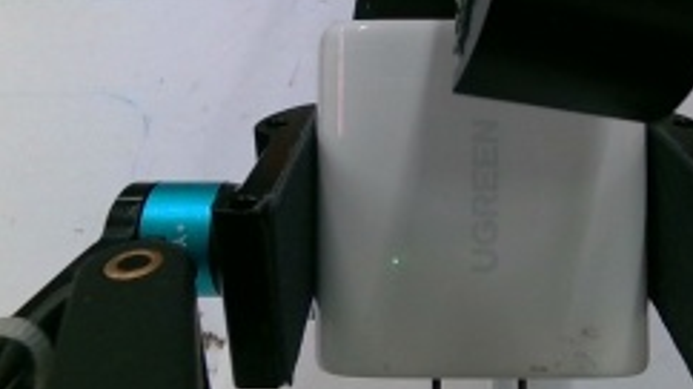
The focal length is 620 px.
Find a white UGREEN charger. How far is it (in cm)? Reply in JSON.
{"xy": [482, 210], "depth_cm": 7.7}
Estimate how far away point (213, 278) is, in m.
0.073
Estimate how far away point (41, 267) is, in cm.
25.7
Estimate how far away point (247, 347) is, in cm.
7.1
